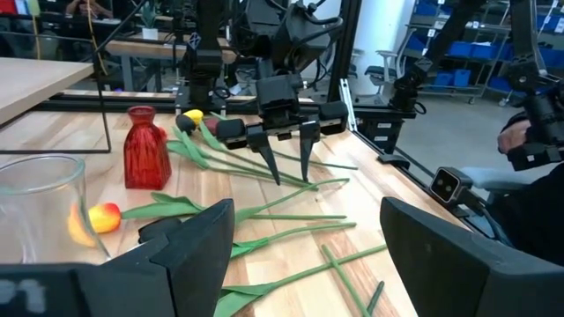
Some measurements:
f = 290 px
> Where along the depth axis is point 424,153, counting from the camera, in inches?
116.1 in
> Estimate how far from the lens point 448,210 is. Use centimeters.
44.7 cm
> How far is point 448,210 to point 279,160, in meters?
0.296 m
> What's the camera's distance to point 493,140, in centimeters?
359.6 cm
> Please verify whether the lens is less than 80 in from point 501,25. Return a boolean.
false
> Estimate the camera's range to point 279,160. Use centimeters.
54.4 cm
